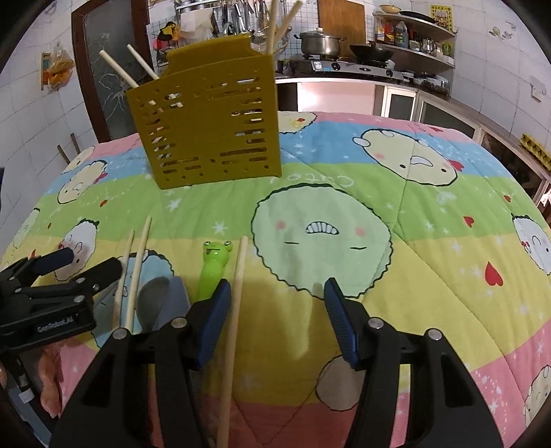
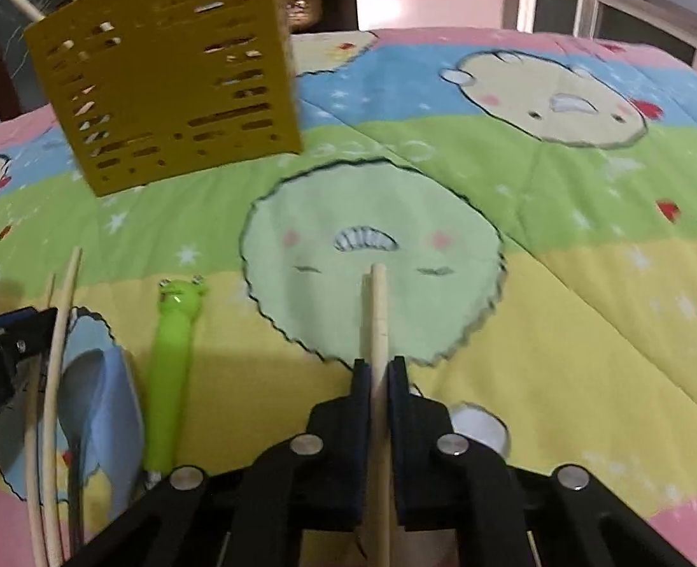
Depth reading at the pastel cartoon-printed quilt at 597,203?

Around 6.4 in.

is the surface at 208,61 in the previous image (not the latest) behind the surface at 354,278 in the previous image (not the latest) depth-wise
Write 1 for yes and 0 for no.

1

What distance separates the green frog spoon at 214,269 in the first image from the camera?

Around 5.5 in.

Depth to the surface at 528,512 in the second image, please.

Around 2.5 in.

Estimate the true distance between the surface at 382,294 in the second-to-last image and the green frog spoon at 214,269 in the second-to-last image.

Around 4.5 in.

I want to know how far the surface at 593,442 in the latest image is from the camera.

Around 4.0 in.

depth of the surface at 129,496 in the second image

Around 4.1 in.

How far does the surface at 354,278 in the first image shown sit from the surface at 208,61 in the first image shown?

Around 10.8 in.

